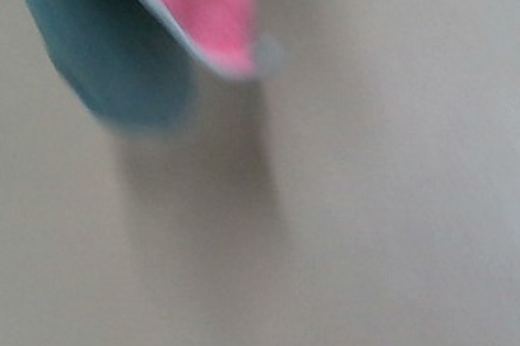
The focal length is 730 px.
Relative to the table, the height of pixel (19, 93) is 0mm.
